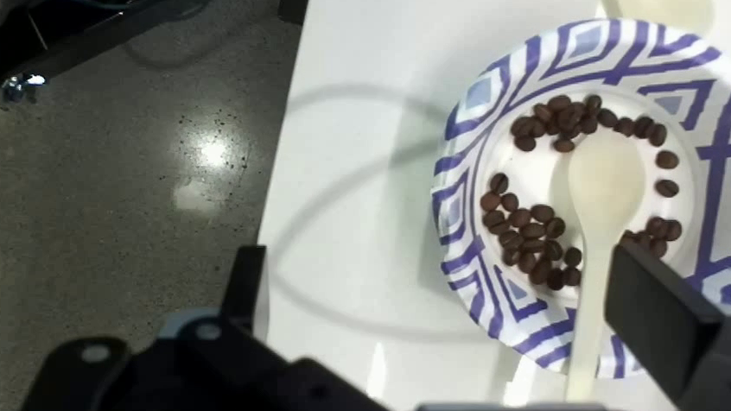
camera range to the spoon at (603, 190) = 30 cm
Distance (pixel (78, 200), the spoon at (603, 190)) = 105 cm
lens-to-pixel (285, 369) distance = 10 cm
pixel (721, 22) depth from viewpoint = 30 cm
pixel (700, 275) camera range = 30 cm
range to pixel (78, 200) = 114 cm
